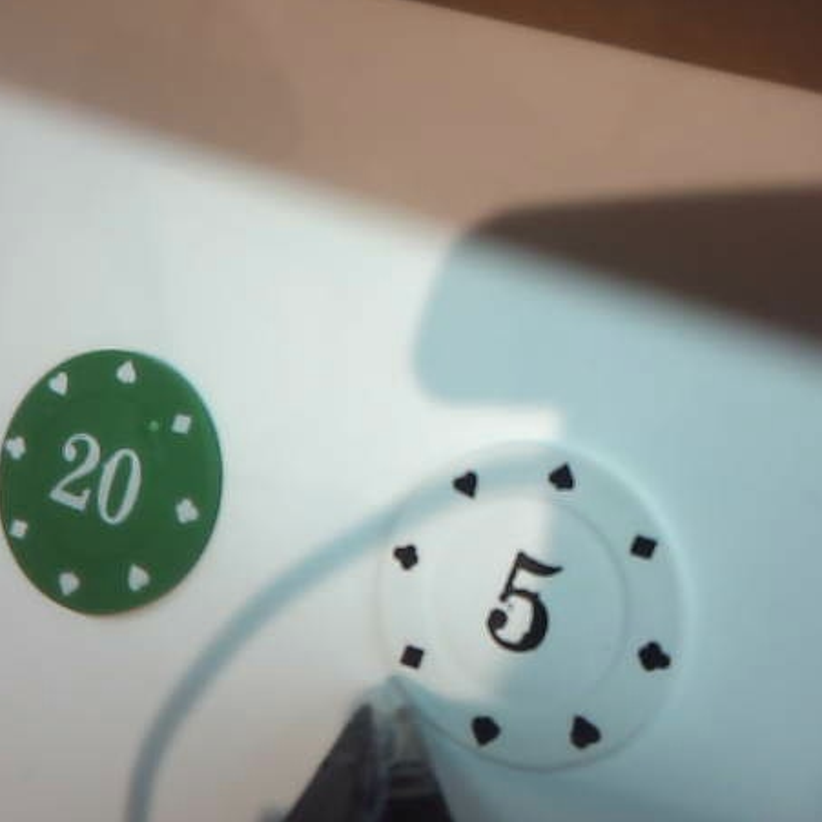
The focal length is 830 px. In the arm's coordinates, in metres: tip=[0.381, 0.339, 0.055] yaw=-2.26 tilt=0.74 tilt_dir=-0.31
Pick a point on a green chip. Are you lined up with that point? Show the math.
Green chip: pixel (112, 469)
Going straight down, the gripper lands at: (420, 686)
Gap right in the picture: about -0.049 m
Gap up in the picture: about 0.027 m
Picture right, in the arm's axes = (cos(yaw), sin(yaw)) = (cos(-2.26), sin(-2.26)) = (-0.636, -0.772)
Picture up, in the arm's axes = (-sin(yaw), cos(yaw)) = (0.772, -0.636)
Move = gap right * picture right + gap up * picture up = -0.049 * (-0.636, -0.772) + 0.027 * (0.772, -0.636) = (0.052, 0.021) m
Target = tip + move = (0.381, 0.339) + (0.052, 0.021) = (0.433, 0.360) m
Distance to move = sqrt(0.052^2 + 0.021^2) = 0.056 m
Lined up (within 0.02 m)? 0.056 >= 0.02, so no
